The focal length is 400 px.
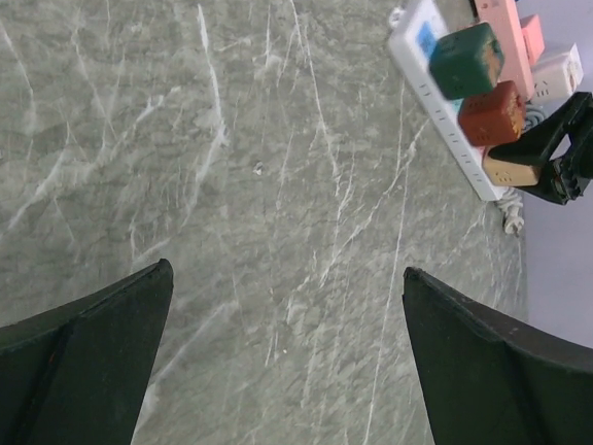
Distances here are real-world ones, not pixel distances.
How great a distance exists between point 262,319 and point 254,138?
0.150 metres

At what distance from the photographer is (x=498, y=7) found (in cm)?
55.8

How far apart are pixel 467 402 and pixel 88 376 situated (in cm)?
8.8

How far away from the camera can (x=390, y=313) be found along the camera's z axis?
45.8 centimetres

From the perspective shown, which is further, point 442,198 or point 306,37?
point 442,198

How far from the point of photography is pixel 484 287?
622mm

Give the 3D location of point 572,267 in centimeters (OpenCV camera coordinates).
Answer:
(49.6, 8.0, 70.7)

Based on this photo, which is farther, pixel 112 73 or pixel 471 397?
pixel 112 73

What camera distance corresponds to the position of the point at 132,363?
0.382 ft

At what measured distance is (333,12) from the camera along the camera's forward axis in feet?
1.286

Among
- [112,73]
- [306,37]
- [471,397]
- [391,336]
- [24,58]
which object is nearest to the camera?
[471,397]

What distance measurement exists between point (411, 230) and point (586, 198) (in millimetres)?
412

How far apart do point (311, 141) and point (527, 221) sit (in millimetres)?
573

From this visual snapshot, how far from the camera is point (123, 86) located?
10.32 inches

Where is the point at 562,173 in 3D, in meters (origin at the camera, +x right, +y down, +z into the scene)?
(0.318, -0.059, 0.473)

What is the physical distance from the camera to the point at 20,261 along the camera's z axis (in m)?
0.225

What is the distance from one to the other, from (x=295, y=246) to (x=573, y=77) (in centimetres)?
57.2

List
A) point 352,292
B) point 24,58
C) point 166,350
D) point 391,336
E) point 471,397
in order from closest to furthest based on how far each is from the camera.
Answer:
point 471,397 < point 24,58 < point 166,350 < point 352,292 < point 391,336

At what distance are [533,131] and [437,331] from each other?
496mm

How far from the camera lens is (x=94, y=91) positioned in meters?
0.251

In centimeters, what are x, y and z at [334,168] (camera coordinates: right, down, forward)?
(3.7, -5.3, 39.4)

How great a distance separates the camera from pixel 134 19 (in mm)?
267
